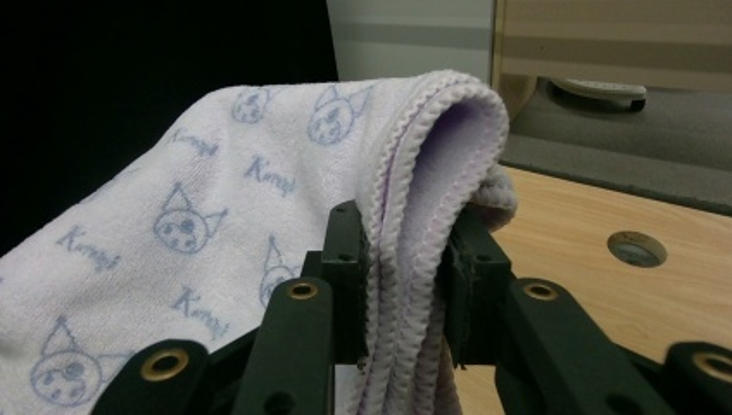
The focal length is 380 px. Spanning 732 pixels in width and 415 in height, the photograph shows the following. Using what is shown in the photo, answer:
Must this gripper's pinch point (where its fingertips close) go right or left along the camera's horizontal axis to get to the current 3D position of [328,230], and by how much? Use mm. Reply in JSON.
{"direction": "left", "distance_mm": 17}

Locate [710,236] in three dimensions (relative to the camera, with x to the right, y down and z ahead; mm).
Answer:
(338, 28, 365)

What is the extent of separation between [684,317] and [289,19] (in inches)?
47.41

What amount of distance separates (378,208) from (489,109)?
3.3cm

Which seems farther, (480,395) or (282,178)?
(480,395)

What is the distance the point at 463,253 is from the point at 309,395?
0.04 metres

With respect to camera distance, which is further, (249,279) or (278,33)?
(278,33)

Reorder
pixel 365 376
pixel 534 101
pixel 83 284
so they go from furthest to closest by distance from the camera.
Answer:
pixel 534 101 → pixel 83 284 → pixel 365 376

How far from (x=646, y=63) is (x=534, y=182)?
97.8 centimetres

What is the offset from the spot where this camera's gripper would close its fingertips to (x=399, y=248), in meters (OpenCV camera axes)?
(-0.001, 0.003, -0.024)

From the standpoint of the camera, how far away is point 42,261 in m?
0.12

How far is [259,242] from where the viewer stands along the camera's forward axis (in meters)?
0.13

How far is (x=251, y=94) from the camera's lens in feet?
0.51

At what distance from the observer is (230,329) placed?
11.4cm

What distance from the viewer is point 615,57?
44.72 inches

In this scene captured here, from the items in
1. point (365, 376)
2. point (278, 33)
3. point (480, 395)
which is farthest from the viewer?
point (278, 33)

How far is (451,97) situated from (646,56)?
1.36 metres

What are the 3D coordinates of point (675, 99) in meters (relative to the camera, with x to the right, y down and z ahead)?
(1.313, -0.455, 1.575)

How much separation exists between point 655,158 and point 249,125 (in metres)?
1.58

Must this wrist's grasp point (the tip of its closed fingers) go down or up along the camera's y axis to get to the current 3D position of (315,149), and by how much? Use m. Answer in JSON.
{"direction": "up", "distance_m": 0.026}

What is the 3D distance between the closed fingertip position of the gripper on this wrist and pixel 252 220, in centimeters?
5.5

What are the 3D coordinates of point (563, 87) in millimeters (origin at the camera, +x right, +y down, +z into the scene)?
(887, -535, 1668)

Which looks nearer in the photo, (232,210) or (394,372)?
(394,372)

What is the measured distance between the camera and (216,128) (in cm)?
15.6

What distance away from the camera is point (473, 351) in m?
0.08

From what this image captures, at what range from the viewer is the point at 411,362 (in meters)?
0.09

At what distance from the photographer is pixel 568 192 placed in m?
0.44
